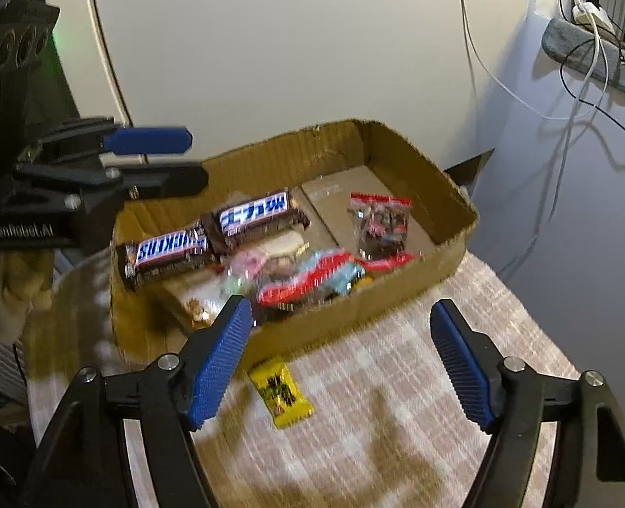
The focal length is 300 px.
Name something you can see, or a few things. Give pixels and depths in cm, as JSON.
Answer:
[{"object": "checked cloth", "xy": [385, 429], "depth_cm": 16.8}]

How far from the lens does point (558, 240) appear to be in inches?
18.88

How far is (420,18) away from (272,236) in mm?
313

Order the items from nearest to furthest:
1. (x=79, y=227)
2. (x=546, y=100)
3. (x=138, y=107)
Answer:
(x=79, y=227)
(x=138, y=107)
(x=546, y=100)

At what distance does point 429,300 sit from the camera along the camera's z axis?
0.728ft

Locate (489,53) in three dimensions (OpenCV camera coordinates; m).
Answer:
(0.281, -0.317, 0.346)

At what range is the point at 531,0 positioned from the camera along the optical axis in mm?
273

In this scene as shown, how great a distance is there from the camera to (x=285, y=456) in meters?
0.162

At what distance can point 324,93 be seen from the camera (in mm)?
303

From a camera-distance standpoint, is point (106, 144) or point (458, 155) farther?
point (458, 155)

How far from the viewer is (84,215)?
0.294 ft

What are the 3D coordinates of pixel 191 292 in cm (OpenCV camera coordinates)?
(-8.2, 2.7, 19.5)

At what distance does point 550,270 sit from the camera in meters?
0.525

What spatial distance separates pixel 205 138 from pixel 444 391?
0.306 metres

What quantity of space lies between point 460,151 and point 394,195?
0.319 m

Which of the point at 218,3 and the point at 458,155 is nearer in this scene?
the point at 218,3

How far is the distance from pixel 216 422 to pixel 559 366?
0.255 m

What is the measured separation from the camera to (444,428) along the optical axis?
161 mm
